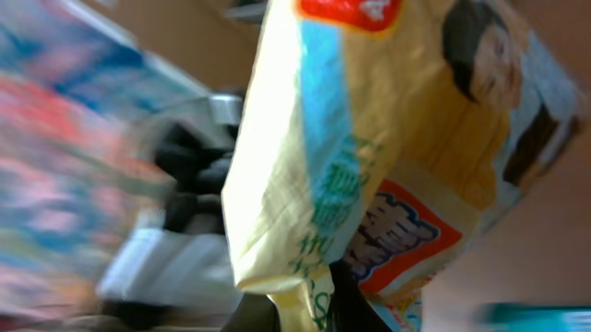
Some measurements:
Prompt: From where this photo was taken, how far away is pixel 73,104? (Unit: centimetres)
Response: Roughly 88.3 cm

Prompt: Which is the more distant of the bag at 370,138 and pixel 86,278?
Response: Pixel 86,278

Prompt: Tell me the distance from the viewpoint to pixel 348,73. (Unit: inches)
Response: Roughly 2.5 in

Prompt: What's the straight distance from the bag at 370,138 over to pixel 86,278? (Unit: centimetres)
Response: Roughly 157.3 cm

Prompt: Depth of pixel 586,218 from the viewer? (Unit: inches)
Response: Roughly 11.4 in

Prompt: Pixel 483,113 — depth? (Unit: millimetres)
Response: Roughly 79 mm

